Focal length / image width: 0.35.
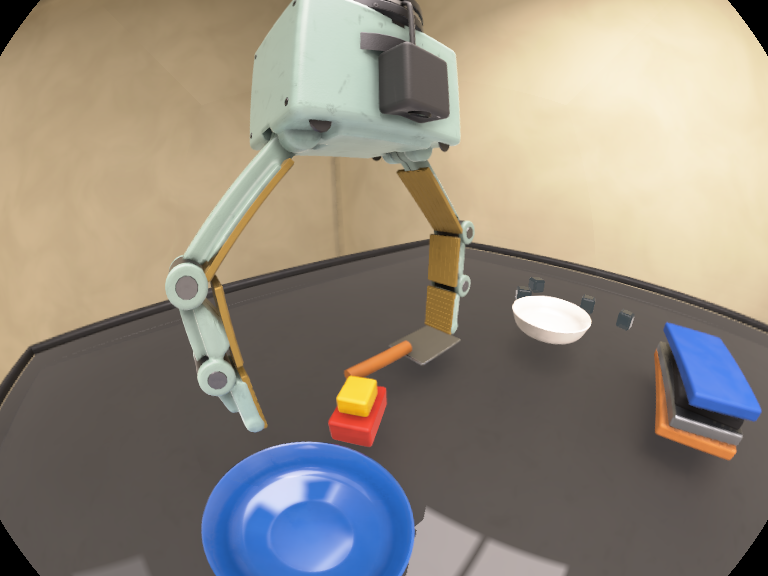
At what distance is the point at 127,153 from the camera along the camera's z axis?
2.968 ft

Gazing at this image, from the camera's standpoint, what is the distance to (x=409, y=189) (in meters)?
0.208

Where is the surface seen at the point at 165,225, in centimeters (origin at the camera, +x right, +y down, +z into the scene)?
(-128.9, -36.9, 120.2)

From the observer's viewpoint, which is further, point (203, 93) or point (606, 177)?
point (203, 93)

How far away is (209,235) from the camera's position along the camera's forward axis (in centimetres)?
10.6

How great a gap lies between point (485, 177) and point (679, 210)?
808 millimetres

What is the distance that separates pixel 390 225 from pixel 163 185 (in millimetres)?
1417

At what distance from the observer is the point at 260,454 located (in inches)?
5.78

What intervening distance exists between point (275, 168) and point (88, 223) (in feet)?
5.963

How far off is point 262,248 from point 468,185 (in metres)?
1.330

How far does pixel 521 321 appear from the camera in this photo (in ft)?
1.068

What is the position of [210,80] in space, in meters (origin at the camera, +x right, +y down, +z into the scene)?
(-1.080, -1.292, 1.081)

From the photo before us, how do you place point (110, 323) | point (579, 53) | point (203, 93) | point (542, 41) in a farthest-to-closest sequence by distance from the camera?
1. point (203, 93)
2. point (542, 41)
3. point (579, 53)
4. point (110, 323)

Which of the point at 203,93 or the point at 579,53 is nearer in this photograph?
the point at 579,53

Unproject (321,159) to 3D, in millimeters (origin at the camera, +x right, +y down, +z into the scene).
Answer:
(-453, -932, 1775)

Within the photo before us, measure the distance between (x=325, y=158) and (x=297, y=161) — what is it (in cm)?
22.6

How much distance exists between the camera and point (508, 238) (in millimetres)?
1040

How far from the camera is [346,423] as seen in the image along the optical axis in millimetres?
193

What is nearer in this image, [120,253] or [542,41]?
[542,41]

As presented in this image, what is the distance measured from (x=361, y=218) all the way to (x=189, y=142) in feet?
4.098

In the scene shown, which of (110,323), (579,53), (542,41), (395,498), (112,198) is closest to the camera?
(395,498)

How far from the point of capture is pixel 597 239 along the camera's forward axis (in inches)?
29.51

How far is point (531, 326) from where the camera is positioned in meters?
0.308
